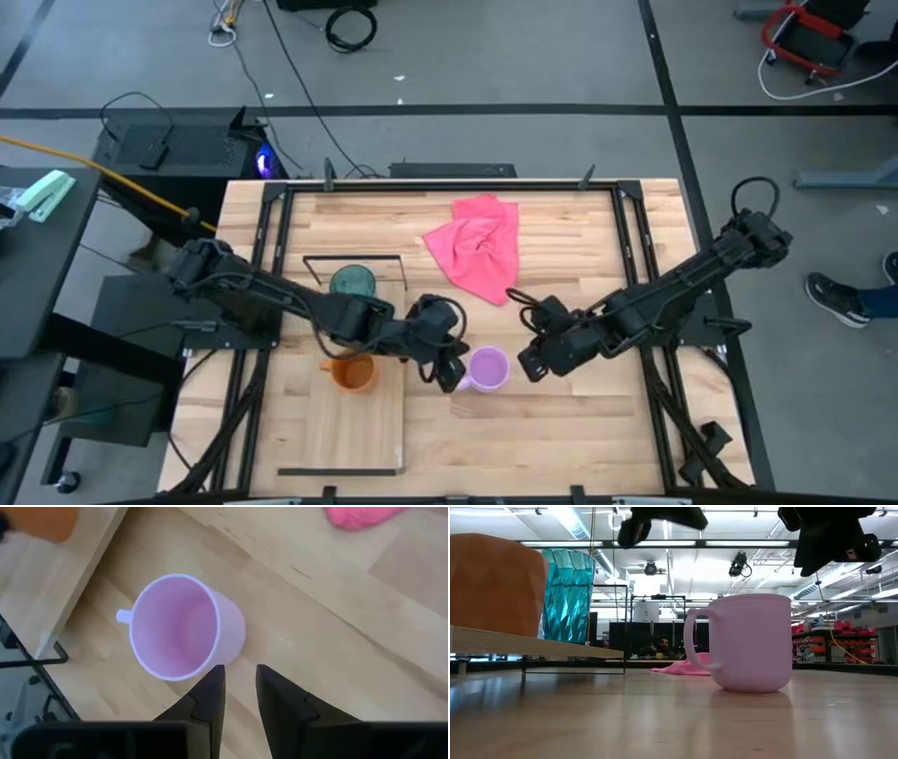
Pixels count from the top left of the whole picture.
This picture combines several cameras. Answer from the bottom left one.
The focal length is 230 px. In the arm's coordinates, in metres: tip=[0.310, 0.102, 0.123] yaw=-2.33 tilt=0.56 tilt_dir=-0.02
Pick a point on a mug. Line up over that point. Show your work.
Mug: at (186, 627)
Going straight down, the gripper lands at: (283, 658)
Offset right in the image ≈ -0.109 m
Offset up in the image ≈ 0.035 m
Image right, in the arm's axes = (cos(yaw), sin(yaw)) = (cos(-2.33), sin(-2.33)) = (-0.688, -0.725)
Image up, in the arm's axes = (-sin(yaw), cos(yaw)) = (0.725, -0.688)
Move = offset right × image right + offset up × image up = -0.109 × (-0.688, -0.725) + 0.035 × (0.725, -0.688) = (0.100, 0.055) m
New position = tip + move = (0.310, 0.102) + (0.100, 0.055) = (0.410, 0.157) m
Distance to move = √(0.100² + 0.055²) = 0.114 m
Lined up to begin with (within 0.02 m)? 0.114 ≥ 0.02, so no
